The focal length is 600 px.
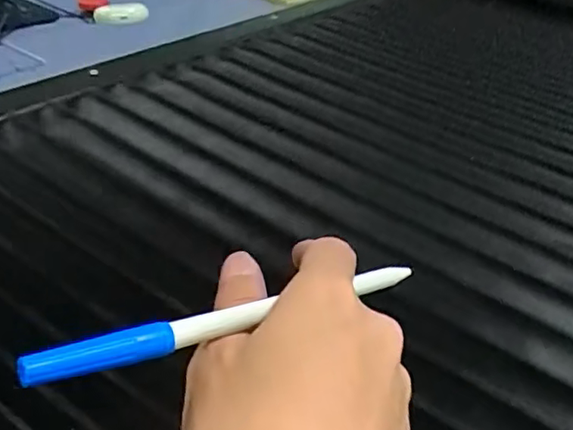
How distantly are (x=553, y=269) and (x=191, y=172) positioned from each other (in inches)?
10.31

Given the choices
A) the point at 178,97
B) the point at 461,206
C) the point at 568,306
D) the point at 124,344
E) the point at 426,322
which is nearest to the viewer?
the point at 124,344

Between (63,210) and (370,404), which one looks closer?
(370,404)

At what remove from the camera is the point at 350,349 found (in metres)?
0.20

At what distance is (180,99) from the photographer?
0.51 meters

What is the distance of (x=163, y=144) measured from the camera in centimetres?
46.5

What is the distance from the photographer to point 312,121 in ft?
1.67

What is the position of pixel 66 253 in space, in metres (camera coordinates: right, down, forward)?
(-0.129, 0.022, 0.352)

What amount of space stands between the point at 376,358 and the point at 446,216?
23.1 cm

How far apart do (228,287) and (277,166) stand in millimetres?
217

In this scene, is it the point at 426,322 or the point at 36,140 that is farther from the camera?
the point at 36,140

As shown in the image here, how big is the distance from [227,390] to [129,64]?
1.477ft

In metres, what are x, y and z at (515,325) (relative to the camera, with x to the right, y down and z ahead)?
(0.133, 0.064, 0.348)

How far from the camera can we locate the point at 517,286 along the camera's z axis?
1.236 ft

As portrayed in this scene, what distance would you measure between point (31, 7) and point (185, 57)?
0.604ft

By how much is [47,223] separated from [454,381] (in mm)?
253

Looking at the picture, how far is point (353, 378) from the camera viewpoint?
19.3 cm

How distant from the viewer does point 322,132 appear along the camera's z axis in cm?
49.2

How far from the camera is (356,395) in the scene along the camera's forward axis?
190mm

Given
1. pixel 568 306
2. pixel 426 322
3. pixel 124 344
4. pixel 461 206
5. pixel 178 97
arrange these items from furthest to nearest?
pixel 178 97 > pixel 461 206 > pixel 568 306 > pixel 426 322 > pixel 124 344

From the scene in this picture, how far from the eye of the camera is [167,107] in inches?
19.78

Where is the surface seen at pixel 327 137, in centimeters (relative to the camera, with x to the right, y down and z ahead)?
(3.3, -6.3, 48.6)

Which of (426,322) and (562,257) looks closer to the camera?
(426,322)
